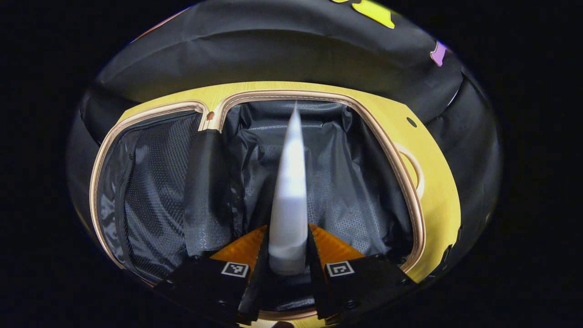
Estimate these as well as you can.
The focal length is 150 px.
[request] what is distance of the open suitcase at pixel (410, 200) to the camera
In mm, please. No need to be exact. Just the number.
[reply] 120
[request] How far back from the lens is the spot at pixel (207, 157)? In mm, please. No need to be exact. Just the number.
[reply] 113
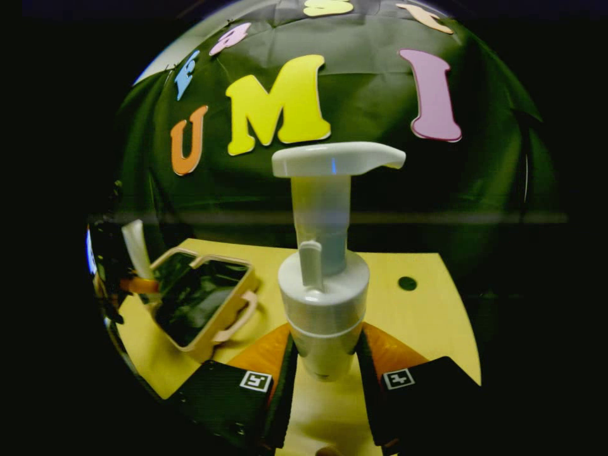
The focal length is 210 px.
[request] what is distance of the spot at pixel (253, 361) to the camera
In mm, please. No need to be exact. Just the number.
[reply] 85
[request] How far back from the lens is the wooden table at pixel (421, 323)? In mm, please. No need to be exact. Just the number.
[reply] 356
